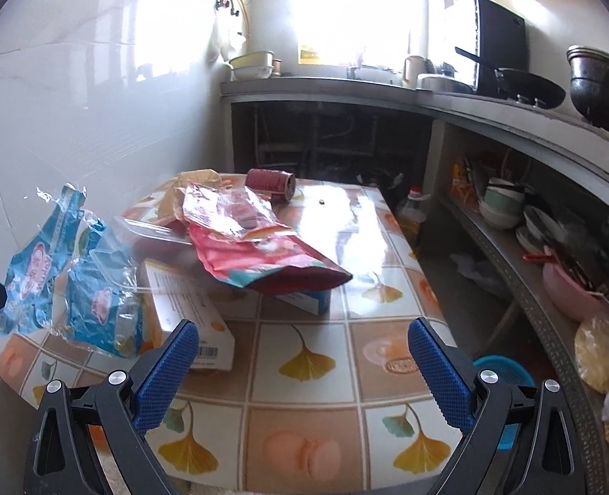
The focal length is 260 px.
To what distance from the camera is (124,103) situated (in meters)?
0.445

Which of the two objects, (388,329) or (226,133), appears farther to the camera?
(226,133)

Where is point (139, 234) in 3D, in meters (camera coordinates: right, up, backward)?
(-0.160, 0.013, -0.214)

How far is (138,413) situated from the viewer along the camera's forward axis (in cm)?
5.3

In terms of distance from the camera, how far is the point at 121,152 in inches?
18.94

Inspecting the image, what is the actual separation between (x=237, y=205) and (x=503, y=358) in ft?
2.221

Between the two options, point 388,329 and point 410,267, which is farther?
point 410,267

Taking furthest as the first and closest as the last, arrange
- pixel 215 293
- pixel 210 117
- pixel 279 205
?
1. pixel 210 117
2. pixel 279 205
3. pixel 215 293

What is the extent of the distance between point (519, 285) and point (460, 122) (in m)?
0.567

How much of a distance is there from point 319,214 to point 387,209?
0.502 ft

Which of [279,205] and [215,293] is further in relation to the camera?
[279,205]

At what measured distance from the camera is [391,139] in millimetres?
1361

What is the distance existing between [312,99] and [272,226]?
1027 millimetres

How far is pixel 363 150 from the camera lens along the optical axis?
1.419 meters

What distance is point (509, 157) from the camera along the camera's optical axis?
0.838 m

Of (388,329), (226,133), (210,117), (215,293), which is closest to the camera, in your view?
(388,329)

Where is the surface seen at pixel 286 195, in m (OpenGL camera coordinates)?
(-0.036, 0.104, -0.508)

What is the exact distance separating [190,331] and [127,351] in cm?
14.4

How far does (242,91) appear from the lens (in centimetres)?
102.6

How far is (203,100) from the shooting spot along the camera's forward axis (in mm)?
867

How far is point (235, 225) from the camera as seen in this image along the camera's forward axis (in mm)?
265

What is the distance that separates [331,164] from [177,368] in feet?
5.025

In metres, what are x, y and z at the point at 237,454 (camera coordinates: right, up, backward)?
(-0.052, -0.160, -0.148)
